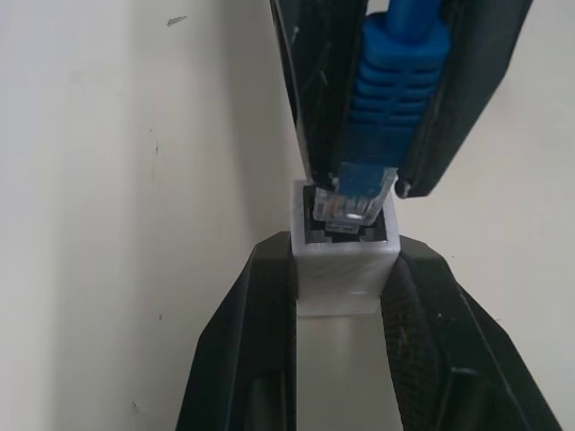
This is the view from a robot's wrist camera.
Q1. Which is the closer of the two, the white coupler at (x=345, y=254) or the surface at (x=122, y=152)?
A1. white coupler at (x=345, y=254)

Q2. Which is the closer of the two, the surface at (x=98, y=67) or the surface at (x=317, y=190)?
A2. surface at (x=317, y=190)

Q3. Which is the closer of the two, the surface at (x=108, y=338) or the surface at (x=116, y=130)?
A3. surface at (x=108, y=338)

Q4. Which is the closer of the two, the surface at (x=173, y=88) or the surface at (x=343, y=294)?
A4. surface at (x=343, y=294)

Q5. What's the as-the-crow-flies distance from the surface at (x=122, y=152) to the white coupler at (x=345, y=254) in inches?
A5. 3.1

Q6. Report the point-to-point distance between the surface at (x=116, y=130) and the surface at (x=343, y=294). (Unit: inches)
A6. 3.3

